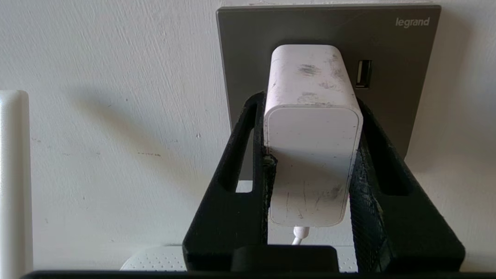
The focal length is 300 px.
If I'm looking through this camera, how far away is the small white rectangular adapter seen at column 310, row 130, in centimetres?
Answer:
8.4 cm
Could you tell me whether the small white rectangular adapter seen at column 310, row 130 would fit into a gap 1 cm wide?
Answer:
no
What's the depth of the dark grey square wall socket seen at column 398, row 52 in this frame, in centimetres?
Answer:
11.2 cm
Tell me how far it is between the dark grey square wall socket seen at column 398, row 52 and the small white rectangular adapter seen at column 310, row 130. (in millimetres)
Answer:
53 mm
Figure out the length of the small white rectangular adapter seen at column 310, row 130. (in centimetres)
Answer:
6.5 cm
